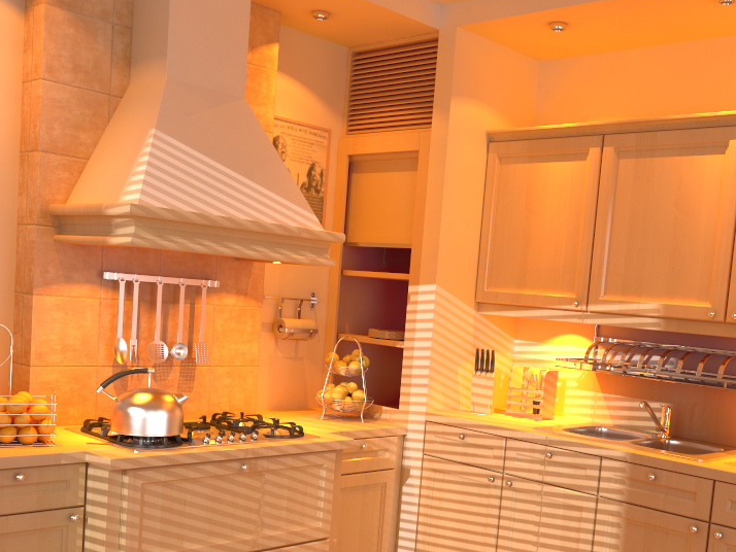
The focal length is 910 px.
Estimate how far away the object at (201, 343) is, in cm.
370.4
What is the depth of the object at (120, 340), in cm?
343.5
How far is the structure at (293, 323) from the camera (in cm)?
421.7
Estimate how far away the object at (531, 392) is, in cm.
414.4
